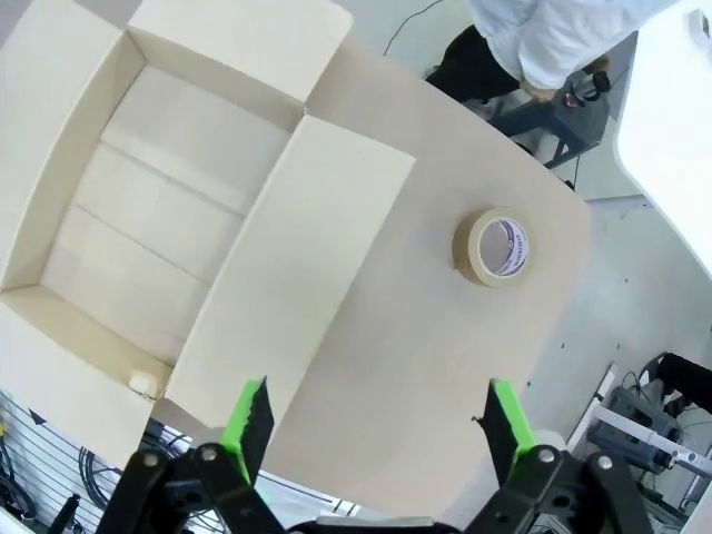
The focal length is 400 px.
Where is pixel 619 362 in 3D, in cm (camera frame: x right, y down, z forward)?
(136.6, 44.7, 172.6)

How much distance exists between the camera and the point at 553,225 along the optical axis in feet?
1.871

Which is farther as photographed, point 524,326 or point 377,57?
point 524,326

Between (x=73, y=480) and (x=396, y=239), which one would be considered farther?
(x=73, y=480)

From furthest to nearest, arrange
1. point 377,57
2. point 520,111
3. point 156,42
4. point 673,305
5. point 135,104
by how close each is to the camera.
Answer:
point 673,305 → point 520,111 → point 377,57 → point 135,104 → point 156,42

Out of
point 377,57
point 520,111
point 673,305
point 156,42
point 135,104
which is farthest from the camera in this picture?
point 673,305

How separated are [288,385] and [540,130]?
1621mm

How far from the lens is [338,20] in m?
0.366

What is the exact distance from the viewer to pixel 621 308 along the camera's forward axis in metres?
1.700

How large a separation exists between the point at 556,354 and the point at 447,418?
1.329 m

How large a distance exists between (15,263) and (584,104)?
1517mm

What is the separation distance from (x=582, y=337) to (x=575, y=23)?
5.012ft

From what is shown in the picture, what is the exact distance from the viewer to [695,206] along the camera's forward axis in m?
0.663

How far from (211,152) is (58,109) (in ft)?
0.687

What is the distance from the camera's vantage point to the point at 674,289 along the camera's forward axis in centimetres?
179.9

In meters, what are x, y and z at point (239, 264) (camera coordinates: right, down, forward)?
(-0.119, -0.012, 0.392)

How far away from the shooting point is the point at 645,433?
4.373 ft

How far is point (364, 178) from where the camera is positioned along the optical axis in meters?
0.387

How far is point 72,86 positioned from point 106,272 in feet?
0.796

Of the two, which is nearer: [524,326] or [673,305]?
[524,326]

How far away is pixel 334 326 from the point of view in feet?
1.698

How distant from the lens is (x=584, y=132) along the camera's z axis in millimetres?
1112

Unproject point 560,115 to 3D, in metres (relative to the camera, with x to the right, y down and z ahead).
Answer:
(0.655, -0.520, 1.094)
